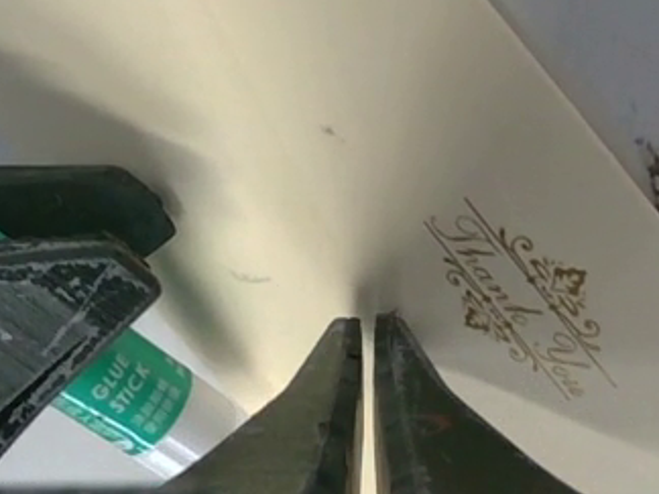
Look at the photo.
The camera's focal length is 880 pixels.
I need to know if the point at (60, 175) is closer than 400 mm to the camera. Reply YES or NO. YES
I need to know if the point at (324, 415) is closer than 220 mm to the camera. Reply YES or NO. YES
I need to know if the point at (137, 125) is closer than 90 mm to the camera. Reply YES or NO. NO
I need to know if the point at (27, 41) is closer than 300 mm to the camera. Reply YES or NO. YES
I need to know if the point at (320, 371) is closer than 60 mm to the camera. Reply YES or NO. NO
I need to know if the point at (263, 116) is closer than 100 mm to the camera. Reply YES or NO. NO
